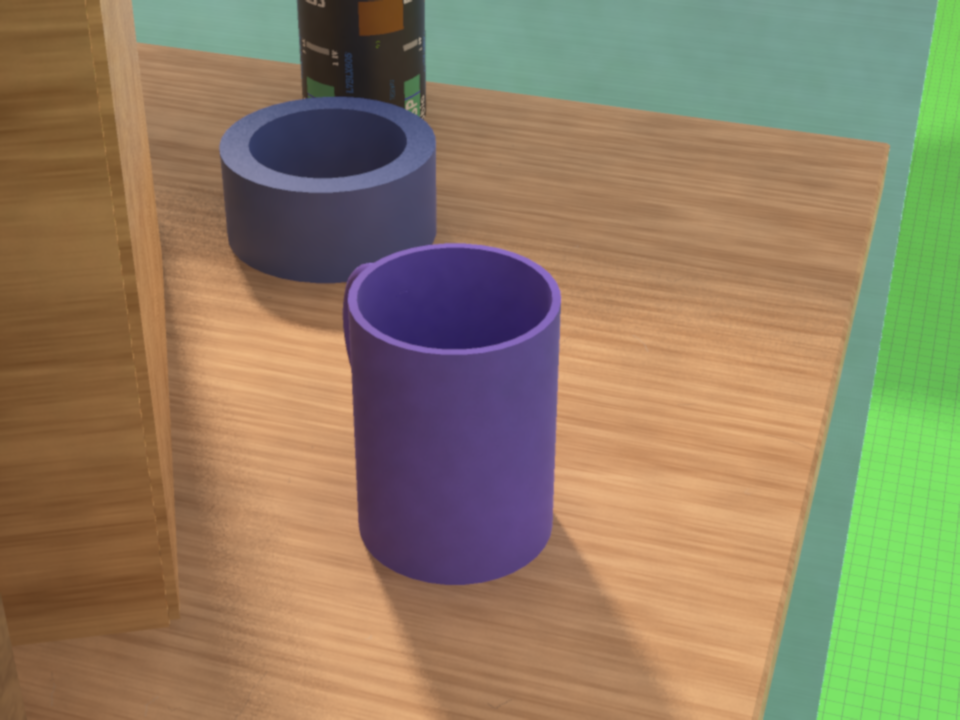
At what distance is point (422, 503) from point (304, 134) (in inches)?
11.96

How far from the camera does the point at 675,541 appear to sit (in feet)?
1.998

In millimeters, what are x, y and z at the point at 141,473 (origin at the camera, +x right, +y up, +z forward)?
(-111, -37, 531)

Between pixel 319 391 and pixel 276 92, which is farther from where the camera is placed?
pixel 276 92

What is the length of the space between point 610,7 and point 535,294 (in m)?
0.541

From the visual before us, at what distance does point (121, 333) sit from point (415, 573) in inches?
5.92

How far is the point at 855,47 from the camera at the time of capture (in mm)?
1042

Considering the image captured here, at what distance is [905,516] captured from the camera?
1823mm

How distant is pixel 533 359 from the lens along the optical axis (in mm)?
548

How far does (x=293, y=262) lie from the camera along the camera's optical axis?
0.760m

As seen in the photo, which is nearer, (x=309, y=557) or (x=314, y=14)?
(x=309, y=557)

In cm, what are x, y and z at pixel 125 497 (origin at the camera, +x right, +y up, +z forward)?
(-11.7, -4.5, 53.5)

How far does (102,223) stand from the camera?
479 millimetres

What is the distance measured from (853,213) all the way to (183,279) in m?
0.336

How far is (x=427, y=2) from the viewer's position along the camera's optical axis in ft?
3.661

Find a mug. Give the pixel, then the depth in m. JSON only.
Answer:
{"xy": [454, 410], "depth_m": 0.545}

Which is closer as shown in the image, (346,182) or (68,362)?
(68,362)

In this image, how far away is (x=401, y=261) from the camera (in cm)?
58.8
